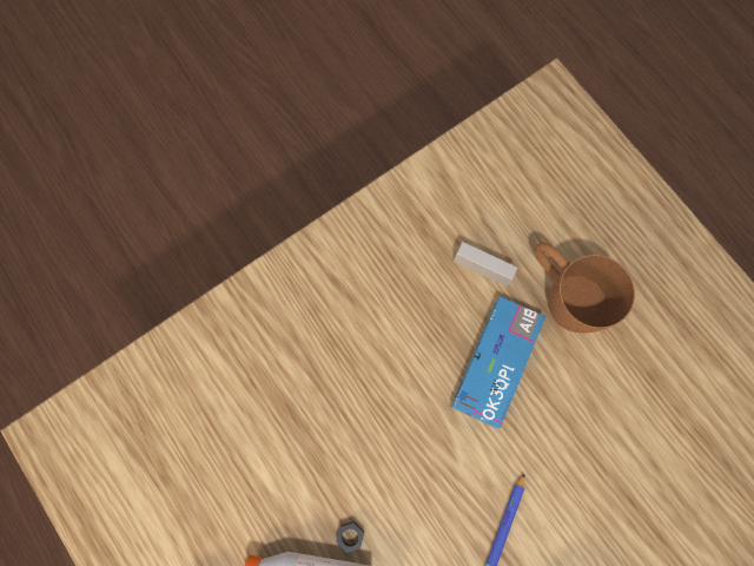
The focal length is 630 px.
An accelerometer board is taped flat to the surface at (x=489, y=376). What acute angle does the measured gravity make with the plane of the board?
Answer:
90 deg
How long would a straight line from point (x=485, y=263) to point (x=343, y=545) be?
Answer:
328 mm
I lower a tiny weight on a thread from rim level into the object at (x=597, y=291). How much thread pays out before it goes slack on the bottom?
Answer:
64 mm
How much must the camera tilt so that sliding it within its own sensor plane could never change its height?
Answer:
13 deg
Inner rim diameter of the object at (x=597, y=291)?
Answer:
74 mm
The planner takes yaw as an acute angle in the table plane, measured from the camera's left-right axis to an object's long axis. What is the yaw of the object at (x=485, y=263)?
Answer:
26 deg
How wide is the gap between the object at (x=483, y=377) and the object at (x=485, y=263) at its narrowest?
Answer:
19 mm
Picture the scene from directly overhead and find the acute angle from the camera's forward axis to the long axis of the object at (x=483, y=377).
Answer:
26 deg
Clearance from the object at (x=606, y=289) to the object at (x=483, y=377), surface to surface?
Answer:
9 mm
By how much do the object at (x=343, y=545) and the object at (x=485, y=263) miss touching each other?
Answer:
299 mm
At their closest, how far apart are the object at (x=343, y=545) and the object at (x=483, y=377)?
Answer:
155 mm
